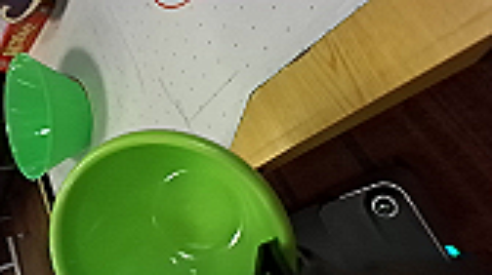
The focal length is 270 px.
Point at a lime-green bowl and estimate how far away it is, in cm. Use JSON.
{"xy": [168, 209], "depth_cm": 15.1}
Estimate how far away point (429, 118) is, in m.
0.815
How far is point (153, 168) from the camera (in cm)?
13.7
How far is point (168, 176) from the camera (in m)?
0.143
